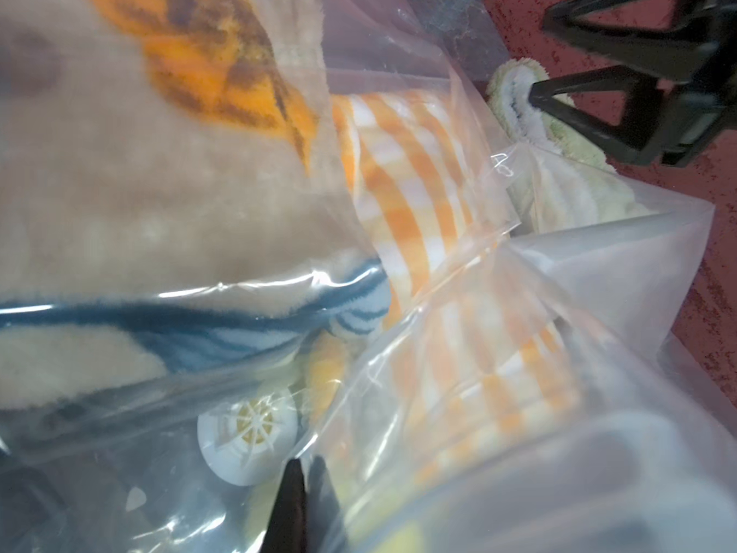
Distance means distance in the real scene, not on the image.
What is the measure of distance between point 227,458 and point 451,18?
57.0 centimetres

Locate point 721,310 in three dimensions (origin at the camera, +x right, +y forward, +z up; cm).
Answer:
(44.0, 55.5, -3.9)

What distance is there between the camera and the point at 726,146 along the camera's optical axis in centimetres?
52.1

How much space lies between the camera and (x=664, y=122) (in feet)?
0.812

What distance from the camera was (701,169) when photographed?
540 mm

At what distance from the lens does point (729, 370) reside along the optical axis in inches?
22.20

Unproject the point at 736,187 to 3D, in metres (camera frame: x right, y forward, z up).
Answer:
(0.434, 0.523, 0.101)

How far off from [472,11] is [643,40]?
1.419 feet

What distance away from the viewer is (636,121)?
0.262 m

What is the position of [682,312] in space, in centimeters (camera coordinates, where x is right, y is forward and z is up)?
(41.7, 58.4, -4.4)

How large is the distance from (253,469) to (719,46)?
298 mm

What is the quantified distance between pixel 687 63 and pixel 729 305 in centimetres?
45.9

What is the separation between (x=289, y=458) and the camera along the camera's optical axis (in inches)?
6.77

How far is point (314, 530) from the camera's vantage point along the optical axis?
0.071m

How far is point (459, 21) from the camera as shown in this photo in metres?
0.530

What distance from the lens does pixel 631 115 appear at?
263mm
